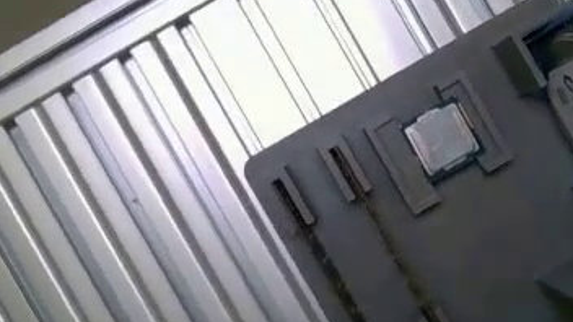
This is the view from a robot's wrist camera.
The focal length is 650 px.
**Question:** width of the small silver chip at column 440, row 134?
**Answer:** 3.4 centimetres

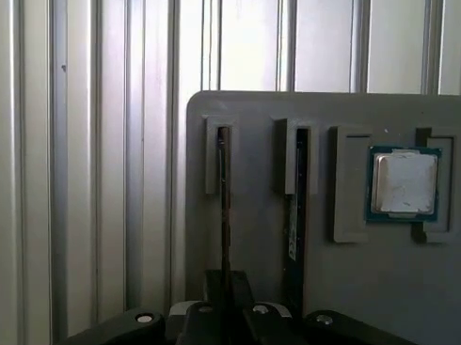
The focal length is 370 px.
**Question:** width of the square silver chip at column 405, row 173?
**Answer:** 3.2 centimetres

